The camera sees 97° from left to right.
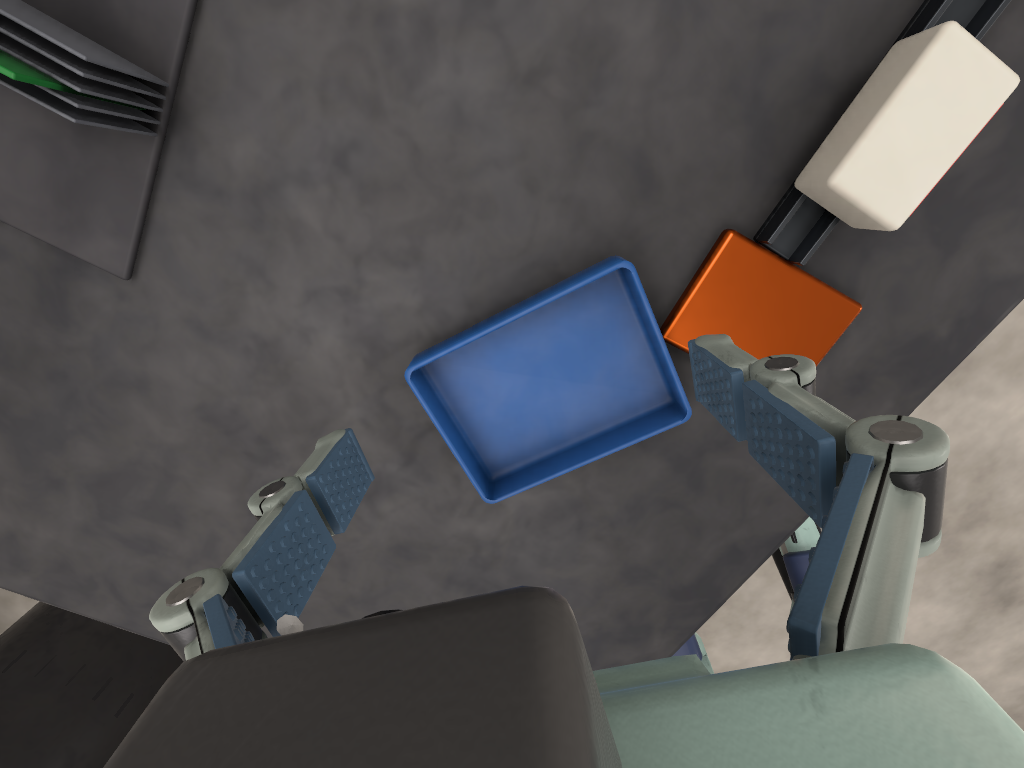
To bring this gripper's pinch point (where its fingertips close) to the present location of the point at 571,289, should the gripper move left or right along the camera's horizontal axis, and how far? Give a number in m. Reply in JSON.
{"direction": "right", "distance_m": 0.032}

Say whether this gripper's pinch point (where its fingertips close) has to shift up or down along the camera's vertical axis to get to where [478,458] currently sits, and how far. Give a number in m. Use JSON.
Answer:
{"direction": "down", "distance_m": 0.044}

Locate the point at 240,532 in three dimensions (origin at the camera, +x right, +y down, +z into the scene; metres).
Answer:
(-0.226, 0.124, 0.380)

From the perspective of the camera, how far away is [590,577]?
1.314 feet

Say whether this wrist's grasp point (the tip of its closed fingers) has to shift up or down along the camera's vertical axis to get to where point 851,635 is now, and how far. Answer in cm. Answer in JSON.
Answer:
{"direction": "down", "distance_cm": 2.3}

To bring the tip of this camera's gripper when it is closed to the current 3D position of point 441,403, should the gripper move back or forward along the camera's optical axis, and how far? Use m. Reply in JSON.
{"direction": "forward", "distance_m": 0.157}

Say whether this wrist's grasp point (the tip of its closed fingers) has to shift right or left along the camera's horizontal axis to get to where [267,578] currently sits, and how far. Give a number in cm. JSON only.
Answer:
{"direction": "left", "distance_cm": 6.6}

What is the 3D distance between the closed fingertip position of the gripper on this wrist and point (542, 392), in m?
0.158

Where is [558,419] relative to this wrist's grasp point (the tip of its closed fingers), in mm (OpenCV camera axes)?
(31, 13, 165)

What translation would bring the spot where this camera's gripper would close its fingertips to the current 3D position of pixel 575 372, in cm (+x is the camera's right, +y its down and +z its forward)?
(4.2, -2.1, 15.1)

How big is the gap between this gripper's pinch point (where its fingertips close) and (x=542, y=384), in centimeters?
15.6

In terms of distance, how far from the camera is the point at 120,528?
378 millimetres

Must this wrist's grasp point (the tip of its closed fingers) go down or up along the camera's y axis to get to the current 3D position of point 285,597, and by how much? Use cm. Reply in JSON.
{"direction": "down", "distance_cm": 4.4}

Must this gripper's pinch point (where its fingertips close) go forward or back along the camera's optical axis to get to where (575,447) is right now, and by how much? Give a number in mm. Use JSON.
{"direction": "forward", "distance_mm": 169}

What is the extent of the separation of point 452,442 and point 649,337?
15.3 cm

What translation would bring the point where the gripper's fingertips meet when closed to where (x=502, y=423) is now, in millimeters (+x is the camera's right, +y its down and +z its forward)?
(-10, 16, 166)

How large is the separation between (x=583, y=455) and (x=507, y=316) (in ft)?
0.381

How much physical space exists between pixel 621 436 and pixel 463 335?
0.435 feet

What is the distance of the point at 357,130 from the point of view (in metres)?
0.269

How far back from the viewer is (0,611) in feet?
4.809
